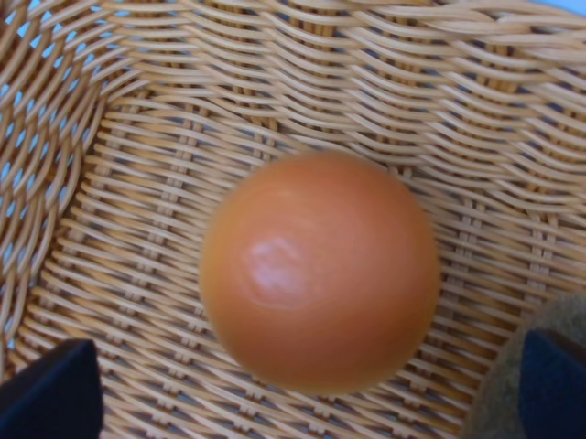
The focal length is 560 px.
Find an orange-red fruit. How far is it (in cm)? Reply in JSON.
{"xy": [320, 267], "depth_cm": 13.1}
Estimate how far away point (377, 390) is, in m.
0.178
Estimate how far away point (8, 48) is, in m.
0.159
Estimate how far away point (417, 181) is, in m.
0.183
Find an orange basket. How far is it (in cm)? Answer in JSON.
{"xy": [143, 105], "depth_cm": 19.7}
